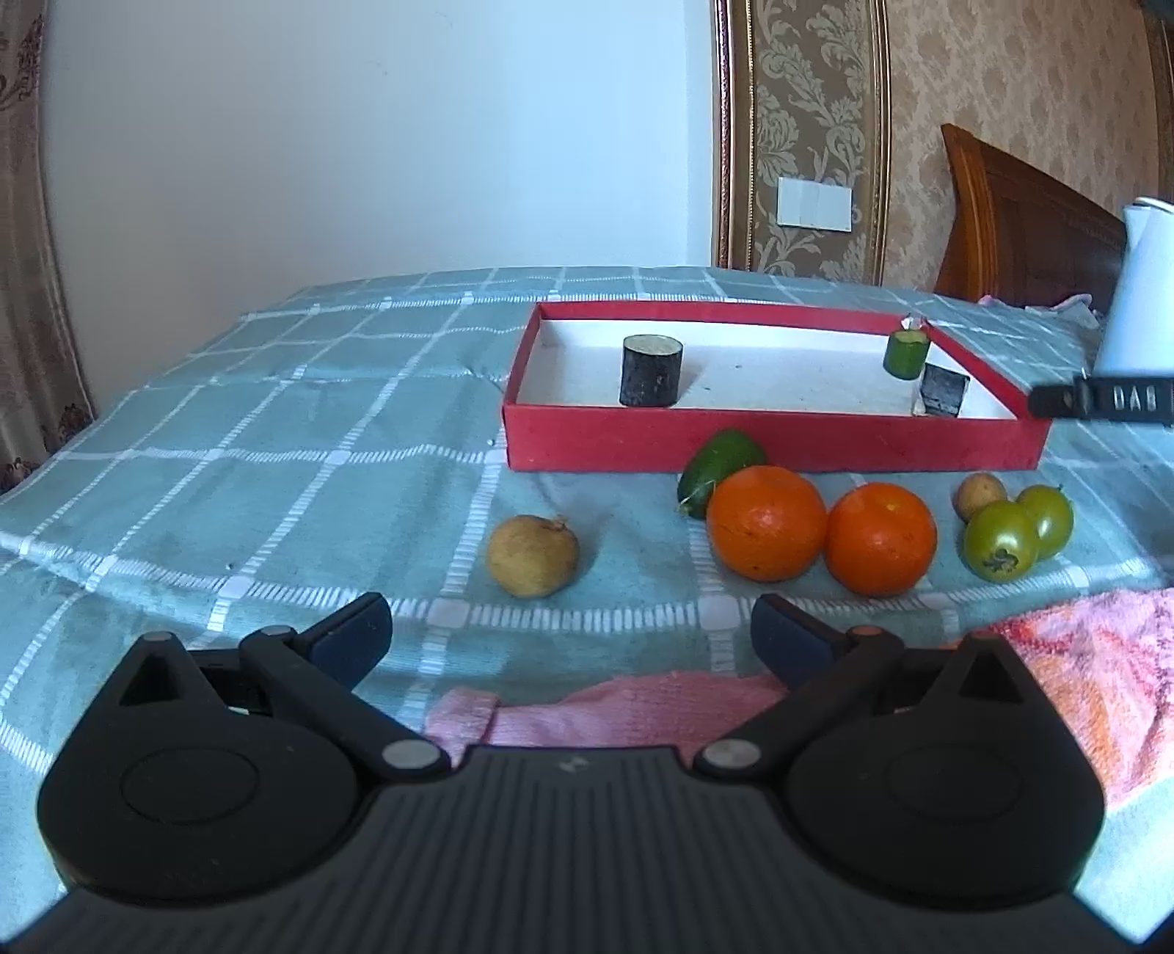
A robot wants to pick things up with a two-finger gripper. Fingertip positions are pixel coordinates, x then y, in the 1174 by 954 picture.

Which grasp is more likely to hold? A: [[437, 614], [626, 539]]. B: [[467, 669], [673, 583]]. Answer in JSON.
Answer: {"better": "A", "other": "misses"}

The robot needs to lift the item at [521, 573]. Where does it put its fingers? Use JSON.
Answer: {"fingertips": [[434, 564], [636, 565]]}

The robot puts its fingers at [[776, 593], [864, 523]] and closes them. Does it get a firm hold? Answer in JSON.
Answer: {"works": false, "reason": "slips"}

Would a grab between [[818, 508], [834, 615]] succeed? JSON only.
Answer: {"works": true}

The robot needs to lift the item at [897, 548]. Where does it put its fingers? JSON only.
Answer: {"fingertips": [[828, 498], [845, 630]]}

